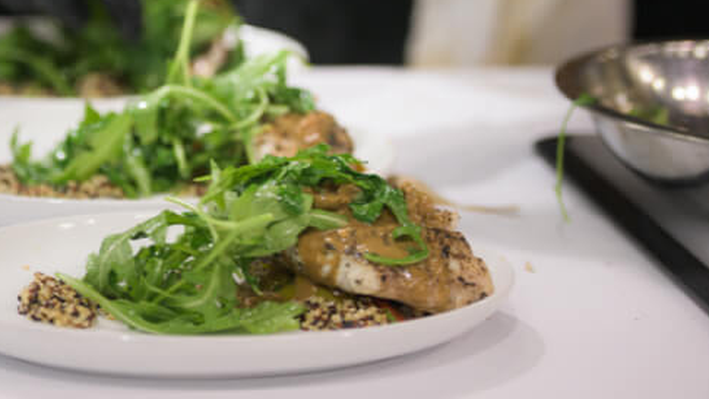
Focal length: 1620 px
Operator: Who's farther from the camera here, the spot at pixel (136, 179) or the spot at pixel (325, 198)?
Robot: The spot at pixel (136, 179)
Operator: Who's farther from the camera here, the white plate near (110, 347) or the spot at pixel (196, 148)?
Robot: The spot at pixel (196, 148)
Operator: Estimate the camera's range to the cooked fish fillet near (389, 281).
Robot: 75.2 centimeters
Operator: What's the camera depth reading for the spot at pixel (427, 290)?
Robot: 75.2 centimeters
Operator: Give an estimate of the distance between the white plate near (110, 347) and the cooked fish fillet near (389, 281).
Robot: 13.5 centimeters
